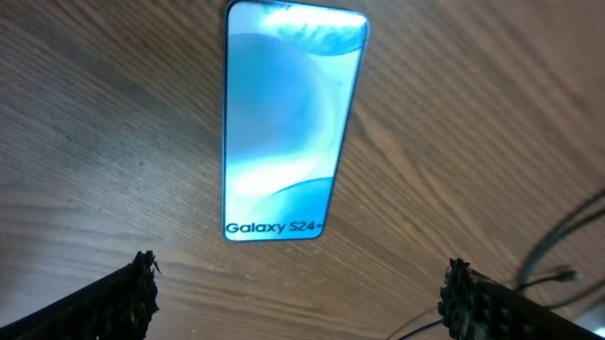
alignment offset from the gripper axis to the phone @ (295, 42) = left by 0.4 cm; up by 6.2 cm
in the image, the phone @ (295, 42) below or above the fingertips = above
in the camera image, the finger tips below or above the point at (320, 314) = above
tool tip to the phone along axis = 10.4 cm
